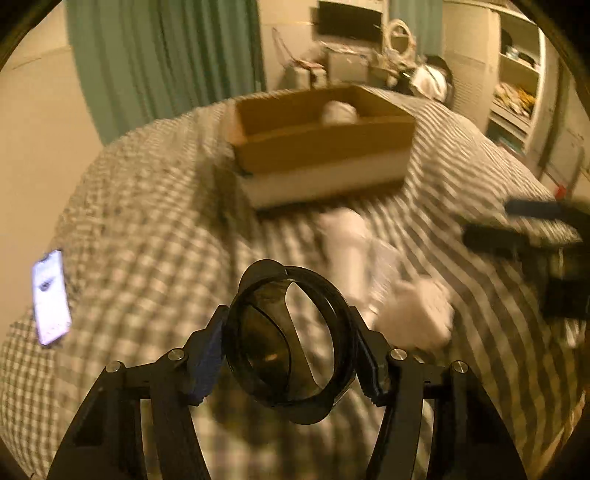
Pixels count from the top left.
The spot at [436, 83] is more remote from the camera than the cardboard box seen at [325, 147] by 76.6 cm.
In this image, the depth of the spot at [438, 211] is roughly 23.4 cm.
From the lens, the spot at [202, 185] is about 29.4 cm away.
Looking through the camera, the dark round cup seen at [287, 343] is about 10.9 cm away.
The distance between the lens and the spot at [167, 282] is 15.9 cm.
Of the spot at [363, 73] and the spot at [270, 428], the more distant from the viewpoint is the spot at [363, 73].
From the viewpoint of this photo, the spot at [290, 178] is 23.8 cm away.
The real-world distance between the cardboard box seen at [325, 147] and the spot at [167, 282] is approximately 19.6 cm.
